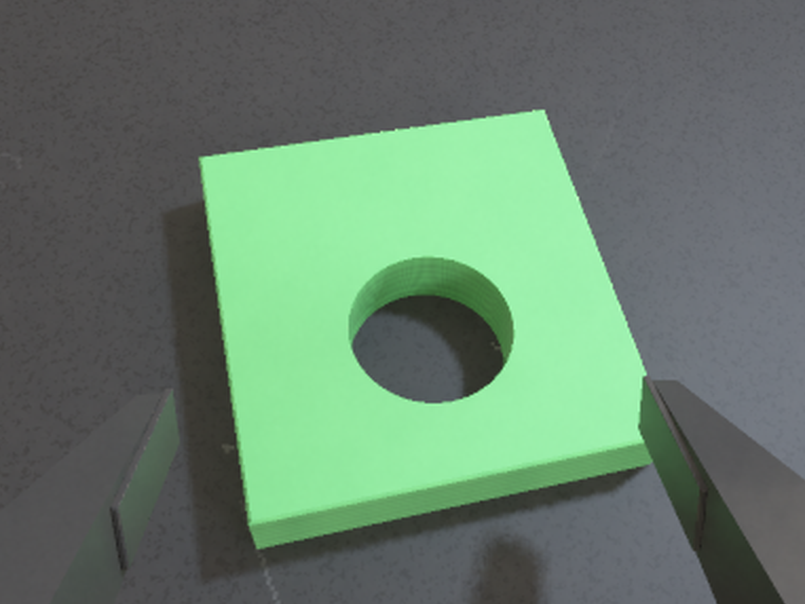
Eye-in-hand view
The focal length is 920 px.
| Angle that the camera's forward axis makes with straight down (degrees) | 30 |
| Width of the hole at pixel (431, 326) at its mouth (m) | 0.029 |
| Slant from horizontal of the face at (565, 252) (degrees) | 0 |
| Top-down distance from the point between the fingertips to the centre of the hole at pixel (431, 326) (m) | 0.022 |
